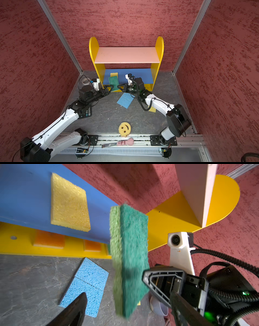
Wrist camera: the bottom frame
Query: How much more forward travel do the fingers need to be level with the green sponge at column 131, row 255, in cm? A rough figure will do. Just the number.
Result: 3
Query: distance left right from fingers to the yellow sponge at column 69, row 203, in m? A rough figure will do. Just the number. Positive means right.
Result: -0.13
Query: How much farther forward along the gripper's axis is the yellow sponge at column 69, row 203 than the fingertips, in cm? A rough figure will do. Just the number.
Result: 16
